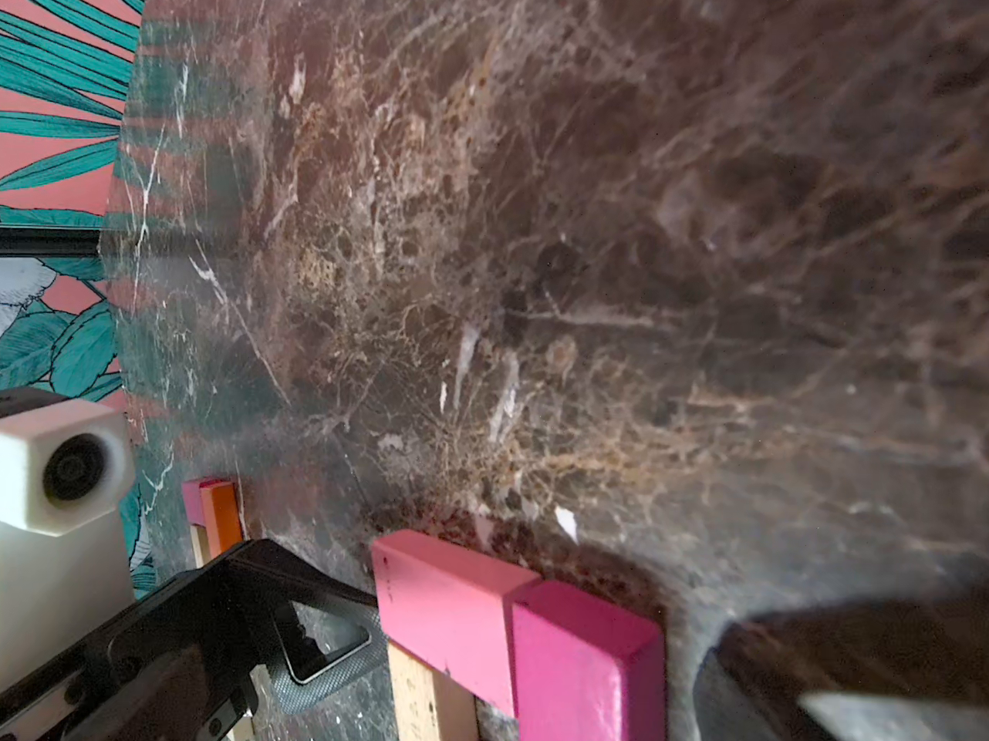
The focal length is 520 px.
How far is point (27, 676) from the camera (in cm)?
16.5
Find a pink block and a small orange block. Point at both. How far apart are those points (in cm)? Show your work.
Pink block: at (592, 682), depth ≈ 10.1 cm
Small orange block: at (212, 508), depth ≈ 33.2 cm
Gap across the image ≈ 17.8 cm
Depth gap = 33.2 - 10.1 = 23.1 cm
Distance = √(gap across the image² + depth gap²) = √(17.8² + 23.1²) = 29.2 cm
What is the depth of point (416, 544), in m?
0.16
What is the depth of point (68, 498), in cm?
15.6
